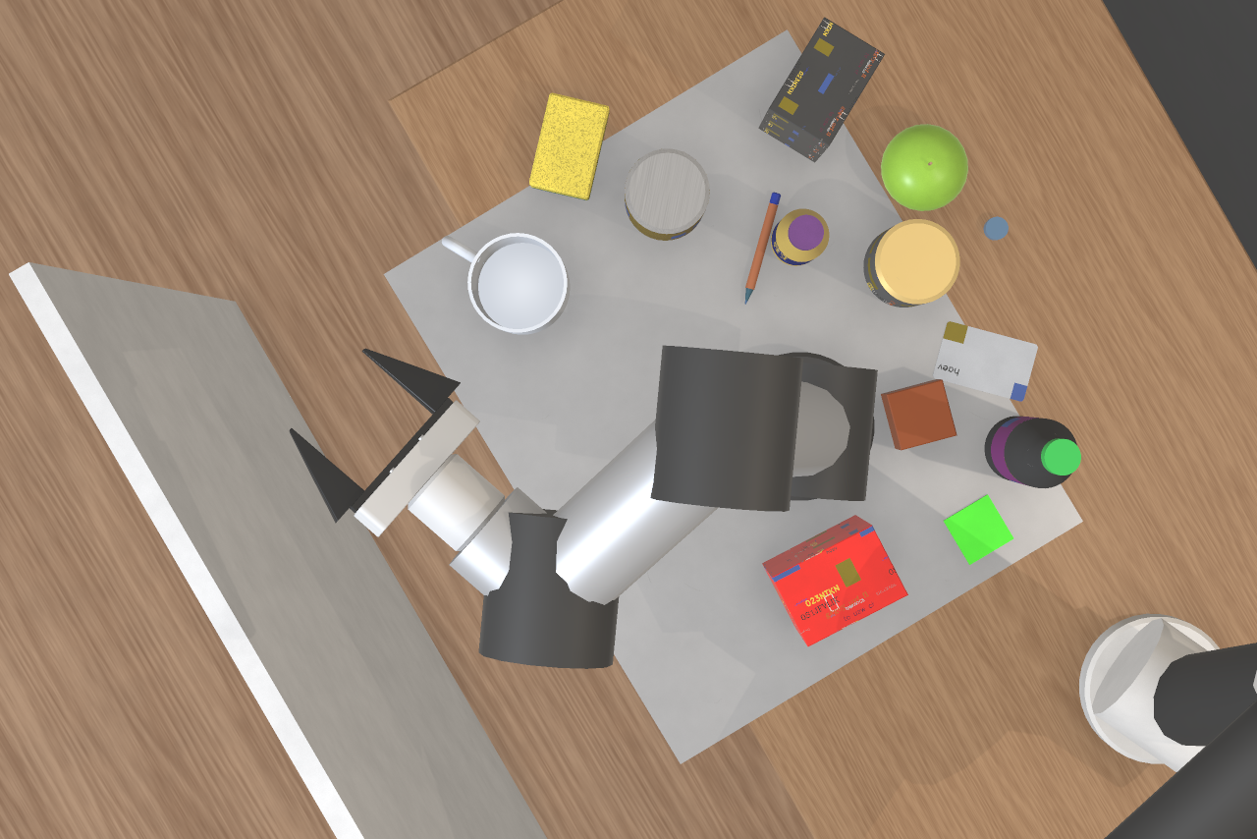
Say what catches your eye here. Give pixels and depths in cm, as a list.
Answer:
- block (918, 415): 214.6 cm
- can (911, 263): 208.5 cm

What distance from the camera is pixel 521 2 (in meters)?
3.102

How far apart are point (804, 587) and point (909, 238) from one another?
0.317m

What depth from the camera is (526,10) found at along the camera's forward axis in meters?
3.103

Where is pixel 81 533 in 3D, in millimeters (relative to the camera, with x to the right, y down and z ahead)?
(-707, 148, 3115)

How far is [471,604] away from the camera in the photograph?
10.224 ft

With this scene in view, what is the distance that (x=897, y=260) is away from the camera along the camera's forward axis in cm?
208.5

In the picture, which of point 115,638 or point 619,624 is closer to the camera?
point 619,624

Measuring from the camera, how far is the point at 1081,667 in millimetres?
2198

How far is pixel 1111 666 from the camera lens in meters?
2.139

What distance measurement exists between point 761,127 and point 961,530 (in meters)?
0.409

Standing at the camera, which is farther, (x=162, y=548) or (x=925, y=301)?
(x=162, y=548)

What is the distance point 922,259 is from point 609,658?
0.495 m

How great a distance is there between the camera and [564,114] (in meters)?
2.160

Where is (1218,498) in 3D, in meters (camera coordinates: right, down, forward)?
(0.539, 0.072, 2.200)

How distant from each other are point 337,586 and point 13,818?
75.9 centimetres

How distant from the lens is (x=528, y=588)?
5.856ft

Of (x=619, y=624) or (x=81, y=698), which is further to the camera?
(x=81, y=698)
